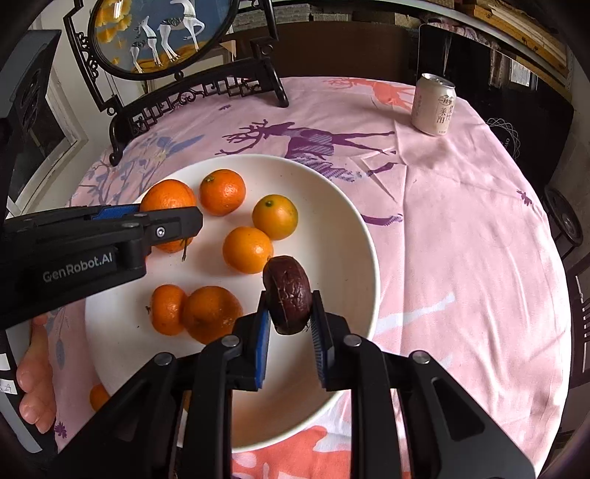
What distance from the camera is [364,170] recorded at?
0.743 feet

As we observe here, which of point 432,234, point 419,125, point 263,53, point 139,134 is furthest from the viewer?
point 139,134

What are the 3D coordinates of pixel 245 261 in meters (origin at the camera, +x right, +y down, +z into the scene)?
(-0.032, 0.014, 0.155)

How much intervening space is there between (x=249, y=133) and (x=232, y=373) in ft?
1.03

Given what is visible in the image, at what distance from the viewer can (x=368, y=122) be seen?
29.4 cm

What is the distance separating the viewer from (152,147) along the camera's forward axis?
13.34 inches

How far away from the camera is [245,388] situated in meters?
0.06

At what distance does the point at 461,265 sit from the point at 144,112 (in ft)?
1.92

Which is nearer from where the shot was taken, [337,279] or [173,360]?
[173,360]

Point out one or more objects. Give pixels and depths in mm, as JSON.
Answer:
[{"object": "plate", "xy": [339, 221], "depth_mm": 170}, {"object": "dark wrinkled passion fruit", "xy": [287, 293], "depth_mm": 100}]

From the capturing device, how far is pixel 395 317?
0.15m

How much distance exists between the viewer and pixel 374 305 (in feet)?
0.41

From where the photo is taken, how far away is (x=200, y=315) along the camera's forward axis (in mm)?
123

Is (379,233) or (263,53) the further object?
(263,53)

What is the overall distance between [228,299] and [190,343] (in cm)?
6.0

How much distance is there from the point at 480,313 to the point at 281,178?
21.5cm

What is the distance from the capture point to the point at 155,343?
5.86 inches

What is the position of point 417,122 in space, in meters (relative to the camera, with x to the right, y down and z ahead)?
(0.192, -0.180, 0.272)
